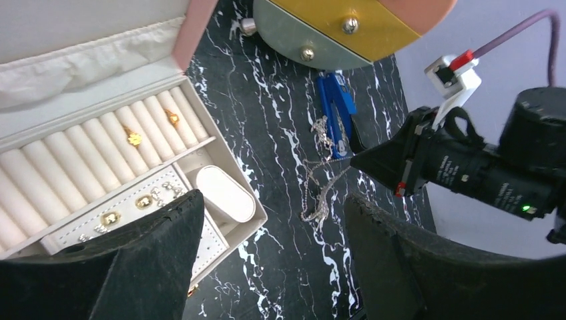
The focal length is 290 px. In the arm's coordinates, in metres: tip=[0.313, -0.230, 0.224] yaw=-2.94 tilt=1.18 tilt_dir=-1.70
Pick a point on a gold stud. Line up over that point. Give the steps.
Gold stud: at (144, 201)
Going straight down, the gripper lands at: (153, 208)
Offset right in the picture ≈ -0.029 m
Offset up in the picture ≈ 0.004 m
Picture right, in the arm's axes = (cos(yaw), sin(yaw)) = (cos(-2.94), sin(-2.94)) = (-0.980, -0.200)
Picture up, in the arm's axes = (-sin(yaw), cos(yaw)) = (0.200, -0.980)
Move = offset right × picture right + offset up × picture up = -0.029 × (-0.980, -0.200) + 0.004 × (0.200, -0.980) = (0.029, 0.002) m
Goal = tip + move = (0.313, -0.230) + (0.029, 0.002) = (0.342, -0.228) m
Distance to move = √(0.029² + 0.002²) = 0.029 m
Lined up already (within 0.02 m)? 0.029 ≥ 0.02, so no
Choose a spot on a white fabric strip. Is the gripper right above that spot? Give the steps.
White fabric strip: at (36, 151)
Going straight down, the gripper lands at: (153, 208)
Offset right in the picture ≈ -0.104 m
Offset up in the picture ≈ 0.038 m
Picture right, in the arm's axes = (cos(yaw), sin(yaw)) = (cos(-2.94), sin(-2.94)) = (-0.980, -0.200)
Picture up, in the arm's axes = (-sin(yaw), cos(yaw)) = (0.200, -0.980)
Move = offset right × picture right + offset up × picture up = -0.104 × (-0.980, -0.200) + 0.038 × (0.200, -0.980) = (0.110, -0.016) m
Goal = tip + move = (0.313, -0.230) + (0.110, -0.016) = (0.423, -0.246) m
Distance to move = √(0.110² + (-0.016)²) = 0.111 m
Lined up (within 0.02 m)? 0.111 ≥ 0.02, so no
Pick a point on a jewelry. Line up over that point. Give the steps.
Jewelry: at (134, 137)
Going straight down, the gripper lands at: (153, 208)
Offset right in the picture ≈ -0.040 m
Offset up in the picture ≈ 0.058 m
Picture right, in the arm's axes = (cos(yaw), sin(yaw)) = (cos(-2.94), sin(-2.94)) = (-0.980, -0.200)
Picture up, in the arm's axes = (-sin(yaw), cos(yaw)) = (0.200, -0.980)
Move = offset right × picture right + offset up × picture up = -0.040 × (-0.980, -0.200) + 0.058 × (0.200, -0.980) = (0.051, -0.049) m
Goal = tip + move = (0.313, -0.230) + (0.051, -0.049) = (0.364, -0.279) m
Distance to move = √(0.051² + (-0.049)²) = 0.071 m
Lined up already (within 0.02 m)? 0.071 ≥ 0.02, so no
